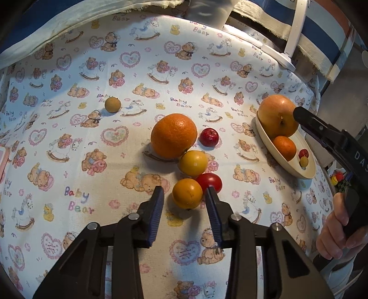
distant one of the small brown fruit located at (113, 104), the small orange fruit located at (188, 193)	The small brown fruit.
depth reading for the yellow fruit located at (194, 162)	14cm.
the small red fruit located at (209, 136) camera range	18cm.
